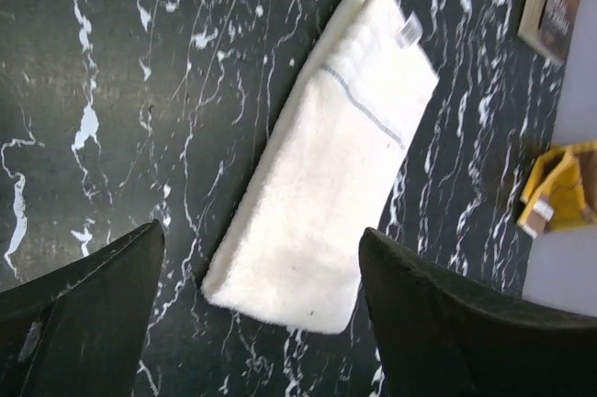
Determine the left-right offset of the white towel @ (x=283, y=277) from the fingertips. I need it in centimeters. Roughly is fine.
right by 2 centimeters

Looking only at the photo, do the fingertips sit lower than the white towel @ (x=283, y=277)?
no

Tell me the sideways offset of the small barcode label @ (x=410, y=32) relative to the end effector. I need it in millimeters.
right by 142 millimeters

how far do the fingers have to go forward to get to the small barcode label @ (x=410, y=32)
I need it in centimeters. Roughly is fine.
28 centimeters

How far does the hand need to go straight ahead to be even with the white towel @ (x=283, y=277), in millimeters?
73 millimeters

